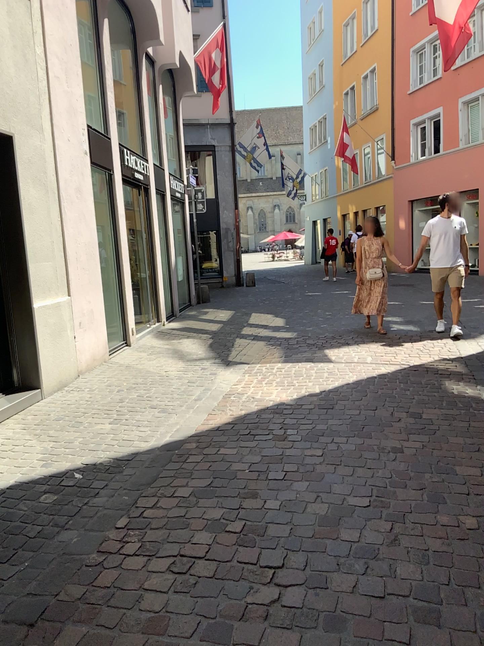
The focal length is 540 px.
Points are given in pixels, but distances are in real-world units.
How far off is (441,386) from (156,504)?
2910 mm

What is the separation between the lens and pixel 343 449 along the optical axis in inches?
134

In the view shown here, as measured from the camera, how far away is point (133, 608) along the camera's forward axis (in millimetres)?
2055

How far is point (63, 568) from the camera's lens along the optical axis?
93.3 inches

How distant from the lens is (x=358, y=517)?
258cm

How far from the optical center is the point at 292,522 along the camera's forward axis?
2564mm

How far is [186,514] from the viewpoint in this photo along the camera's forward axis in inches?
107

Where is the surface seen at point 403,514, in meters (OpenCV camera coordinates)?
(0.77, 0.93, 2.59)

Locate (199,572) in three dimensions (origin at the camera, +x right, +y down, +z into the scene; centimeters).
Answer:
(-18, 104, 223)

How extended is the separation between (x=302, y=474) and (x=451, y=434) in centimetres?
118

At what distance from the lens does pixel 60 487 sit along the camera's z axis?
10.2ft

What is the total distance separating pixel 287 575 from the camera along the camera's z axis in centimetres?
217

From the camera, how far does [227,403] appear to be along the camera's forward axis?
194 inches

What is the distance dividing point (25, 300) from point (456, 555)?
4.14 m

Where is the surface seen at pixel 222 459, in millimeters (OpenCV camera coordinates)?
(-133, 865, 3381)

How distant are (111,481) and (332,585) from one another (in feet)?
5.12
